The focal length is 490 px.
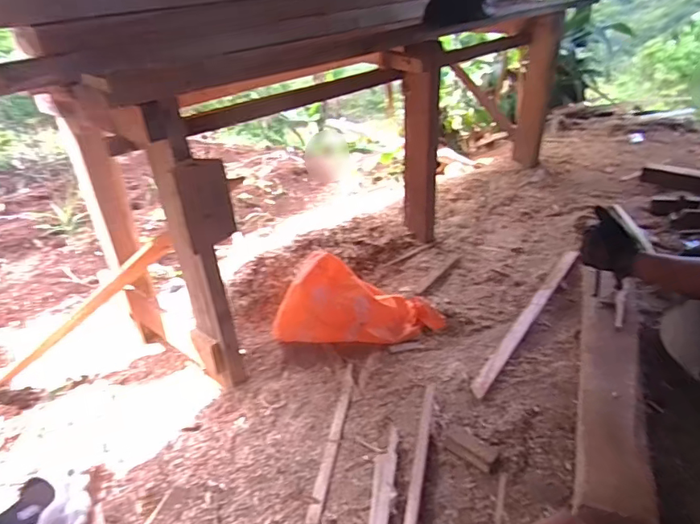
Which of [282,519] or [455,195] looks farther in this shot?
[455,195]

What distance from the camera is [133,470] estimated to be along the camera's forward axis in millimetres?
1103

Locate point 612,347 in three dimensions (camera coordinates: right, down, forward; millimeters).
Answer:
(632, 206, 1184)

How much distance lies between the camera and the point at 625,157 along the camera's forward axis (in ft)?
7.857

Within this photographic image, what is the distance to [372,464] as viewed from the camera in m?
1.010

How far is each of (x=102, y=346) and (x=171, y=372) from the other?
1.685ft

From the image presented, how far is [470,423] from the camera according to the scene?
1069 millimetres

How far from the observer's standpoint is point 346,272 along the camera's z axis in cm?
137.2

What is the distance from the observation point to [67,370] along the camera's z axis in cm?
180.8

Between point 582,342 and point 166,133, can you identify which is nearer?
point 166,133

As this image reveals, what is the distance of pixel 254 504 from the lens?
95.7 cm

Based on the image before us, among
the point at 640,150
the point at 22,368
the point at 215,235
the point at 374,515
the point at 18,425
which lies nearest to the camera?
the point at 374,515

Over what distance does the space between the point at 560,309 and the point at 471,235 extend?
0.509m

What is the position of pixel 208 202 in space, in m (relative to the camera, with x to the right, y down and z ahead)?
(-0.286, -0.120, 0.996)

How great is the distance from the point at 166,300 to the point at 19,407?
28.94 inches

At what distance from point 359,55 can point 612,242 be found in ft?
2.947

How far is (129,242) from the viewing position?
4.805ft

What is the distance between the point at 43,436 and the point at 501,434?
4.401ft

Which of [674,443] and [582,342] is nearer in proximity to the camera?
[674,443]

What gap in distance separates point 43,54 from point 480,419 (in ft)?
3.819

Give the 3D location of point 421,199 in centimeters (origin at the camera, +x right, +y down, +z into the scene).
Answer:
(24.2, -21.2, 167.6)

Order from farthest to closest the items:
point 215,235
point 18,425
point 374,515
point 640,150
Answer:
point 640,150
point 18,425
point 215,235
point 374,515

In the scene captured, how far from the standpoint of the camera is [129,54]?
44.22 inches
